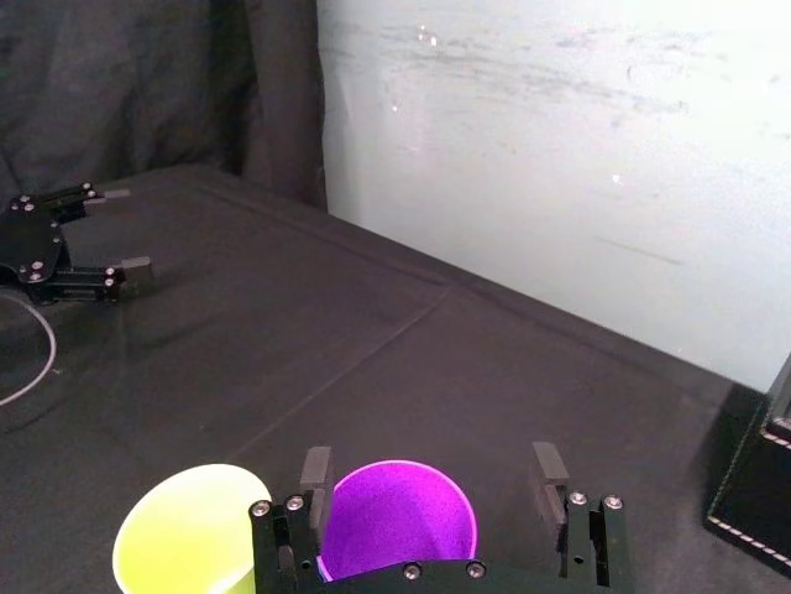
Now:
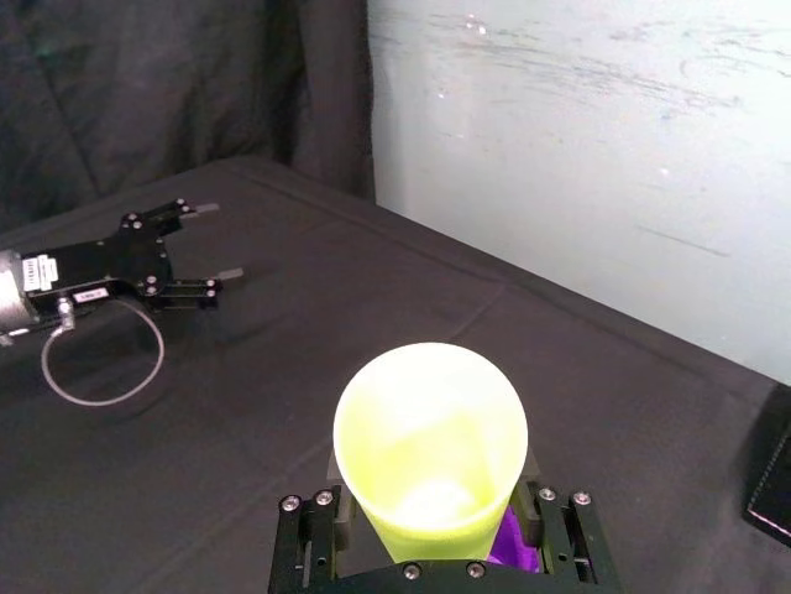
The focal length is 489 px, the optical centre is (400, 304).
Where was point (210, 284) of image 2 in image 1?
[110, 272]
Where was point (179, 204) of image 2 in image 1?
[85, 189]
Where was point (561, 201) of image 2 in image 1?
[516, 212]
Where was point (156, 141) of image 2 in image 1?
[91, 145]
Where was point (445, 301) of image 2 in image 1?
[387, 304]
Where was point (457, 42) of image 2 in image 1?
[410, 53]
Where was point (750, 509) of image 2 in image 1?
[711, 515]
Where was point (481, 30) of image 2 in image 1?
[432, 41]
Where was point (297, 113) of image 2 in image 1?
[247, 123]
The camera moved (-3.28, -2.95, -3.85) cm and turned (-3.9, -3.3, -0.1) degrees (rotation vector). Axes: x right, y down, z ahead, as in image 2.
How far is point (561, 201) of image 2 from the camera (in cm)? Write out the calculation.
Same point in image 1: (516, 212)
Lens distortion: small
With the camera's turn undone = (516, 212) rotated by (3.9, 3.3, 0.1) degrees = (548, 176)
Disparity in y = 176 − 201 = -25 px
Pixels from centre = 176 − 304 = -128 px
Depth = (focal length × move down − pixels from centre × move ahead) ÷ disparity = (489 × (-2.95) − (-128) × (-3.85)) ÷ (-25) = (-1442.55 − 492.8) ÷ (-25) = -1935.35 ÷ (-25) = 77.4 cm
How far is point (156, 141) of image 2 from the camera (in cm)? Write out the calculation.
Same point in image 1: (91, 145)
Lens distortion: small
With the camera's turn undone = (91, 145) rotated by (3.9, 3.3, 0.1) degrees = (122, 113)
Disparity in x = 122 − 156 = -34 px
Pixels from centre = 122 − 400 = -278 px
Depth = (focal length × move right − pixels from centre × move ahead) ÷ disparity = (489 × (-3.28) − (-278) × (-3.85)) ÷ (-34) = (-1603.92 − 1070.3) ÷ (-34) = -2674.22 ÷ (-34) = 78.7 cm
